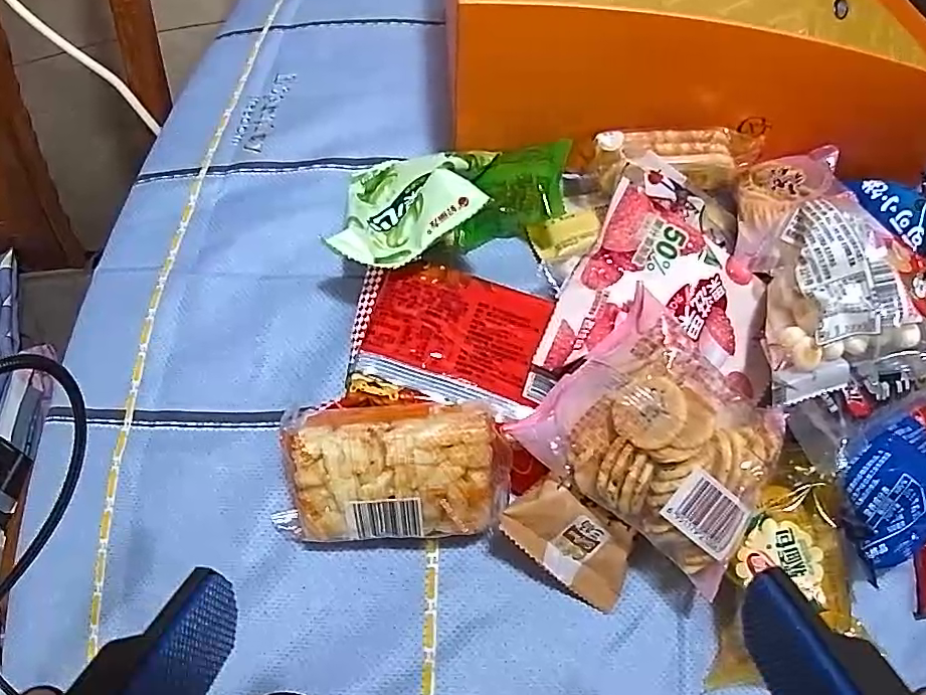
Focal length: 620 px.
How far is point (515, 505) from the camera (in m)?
0.232
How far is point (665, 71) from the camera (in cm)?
27.0
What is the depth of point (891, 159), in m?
0.322
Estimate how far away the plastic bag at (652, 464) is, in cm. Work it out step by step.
Physical span ≈ 6.5 cm
Opposite edges: (610, 511), (728, 382)
Span in the image = √((728 − 610)² + (511 − 382)²) = 175 px
Depth = focal length × physical span ÷ span in the image = 620 × 6.5 ÷ 175 = 23.0 cm
